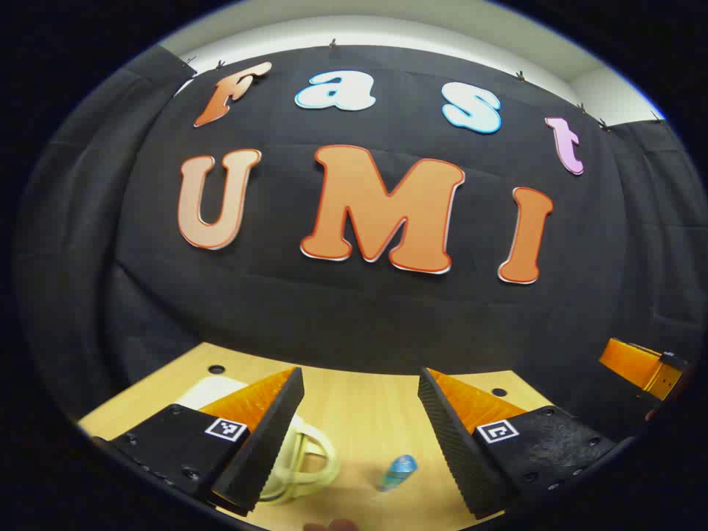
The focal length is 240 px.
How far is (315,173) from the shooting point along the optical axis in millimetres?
547

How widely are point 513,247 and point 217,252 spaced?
83.8 cm

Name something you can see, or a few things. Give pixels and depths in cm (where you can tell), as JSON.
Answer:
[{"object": "cream looped handle", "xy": [305, 461]}, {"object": "pale wooden desk", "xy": [365, 414], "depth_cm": 55.1}, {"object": "small blue plastic bottle", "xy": [398, 472]}]

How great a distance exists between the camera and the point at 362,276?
591 mm

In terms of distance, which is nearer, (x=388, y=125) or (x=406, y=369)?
(x=388, y=125)

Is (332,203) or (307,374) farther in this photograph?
(307,374)

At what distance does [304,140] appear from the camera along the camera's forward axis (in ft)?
1.749

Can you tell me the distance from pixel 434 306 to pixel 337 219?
36.4cm

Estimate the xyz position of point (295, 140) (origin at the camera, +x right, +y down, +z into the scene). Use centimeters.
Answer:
(-15.8, -37.7, 53.4)

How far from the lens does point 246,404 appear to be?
83 millimetres

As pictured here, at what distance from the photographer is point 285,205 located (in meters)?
0.566

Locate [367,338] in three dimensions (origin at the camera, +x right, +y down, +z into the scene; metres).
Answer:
(0.037, 0.232, 0.635)

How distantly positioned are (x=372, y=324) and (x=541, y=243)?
1.908 ft

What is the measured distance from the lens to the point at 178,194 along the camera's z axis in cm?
57.0

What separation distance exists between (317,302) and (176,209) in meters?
0.568

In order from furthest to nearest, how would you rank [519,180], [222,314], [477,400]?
[222,314] → [519,180] → [477,400]

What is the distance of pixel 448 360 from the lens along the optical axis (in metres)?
0.633

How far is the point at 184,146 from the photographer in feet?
1.779
